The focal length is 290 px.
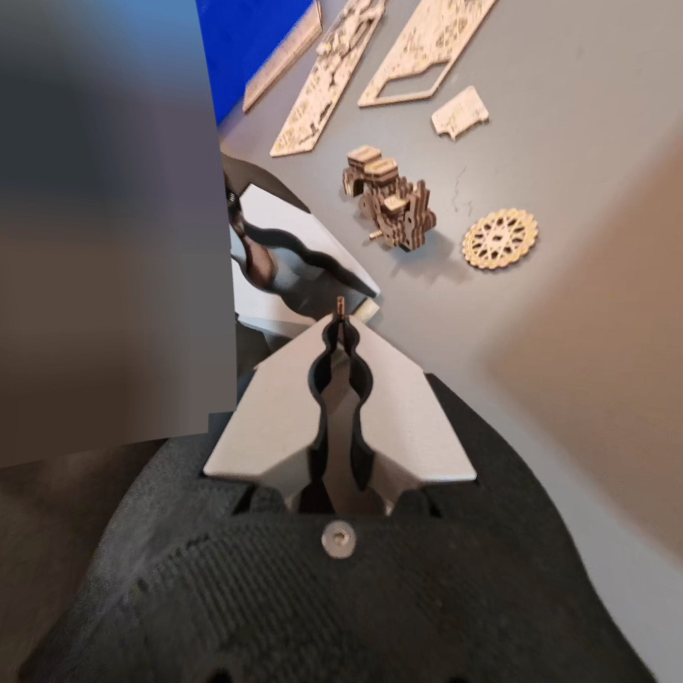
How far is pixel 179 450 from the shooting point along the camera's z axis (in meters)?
0.07

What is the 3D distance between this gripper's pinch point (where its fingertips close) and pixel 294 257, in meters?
0.08

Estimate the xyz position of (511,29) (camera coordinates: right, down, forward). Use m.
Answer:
(0.112, -0.206, 0.189)

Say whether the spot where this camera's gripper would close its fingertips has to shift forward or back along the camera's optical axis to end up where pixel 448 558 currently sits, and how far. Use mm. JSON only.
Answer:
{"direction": "back", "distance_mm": 105}

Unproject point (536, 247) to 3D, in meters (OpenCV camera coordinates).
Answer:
(0.093, -0.044, 0.136)

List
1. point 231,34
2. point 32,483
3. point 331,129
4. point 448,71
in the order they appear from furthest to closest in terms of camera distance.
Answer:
point 231,34
point 331,129
point 448,71
point 32,483

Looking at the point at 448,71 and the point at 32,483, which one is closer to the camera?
the point at 32,483

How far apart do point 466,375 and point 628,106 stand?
0.471ft

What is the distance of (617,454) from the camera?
0.10 metres

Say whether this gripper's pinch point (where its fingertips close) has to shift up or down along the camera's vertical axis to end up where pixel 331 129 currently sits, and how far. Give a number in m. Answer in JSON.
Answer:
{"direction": "up", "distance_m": 0.200}

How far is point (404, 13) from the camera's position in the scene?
10.96 inches

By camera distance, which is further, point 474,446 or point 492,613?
point 474,446

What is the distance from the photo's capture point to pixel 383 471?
0.227 ft

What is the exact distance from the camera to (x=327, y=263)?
0.580 ft

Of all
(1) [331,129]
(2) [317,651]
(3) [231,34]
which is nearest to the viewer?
(2) [317,651]

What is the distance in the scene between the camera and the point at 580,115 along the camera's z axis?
0.14 meters

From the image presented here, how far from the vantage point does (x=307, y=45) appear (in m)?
0.41

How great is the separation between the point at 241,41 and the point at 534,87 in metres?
0.52

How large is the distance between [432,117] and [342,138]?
0.10m

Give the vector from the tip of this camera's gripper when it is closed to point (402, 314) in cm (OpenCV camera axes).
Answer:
(3.6, -0.1, 1.5)

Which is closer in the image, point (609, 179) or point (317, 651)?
point (317, 651)

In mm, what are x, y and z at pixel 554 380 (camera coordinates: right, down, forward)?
(85, 16, 115)

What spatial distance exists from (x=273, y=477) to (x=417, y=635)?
3.7 centimetres

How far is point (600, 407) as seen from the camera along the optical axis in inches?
4.11

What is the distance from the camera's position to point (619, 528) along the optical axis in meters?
0.09

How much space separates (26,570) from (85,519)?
0.074 feet
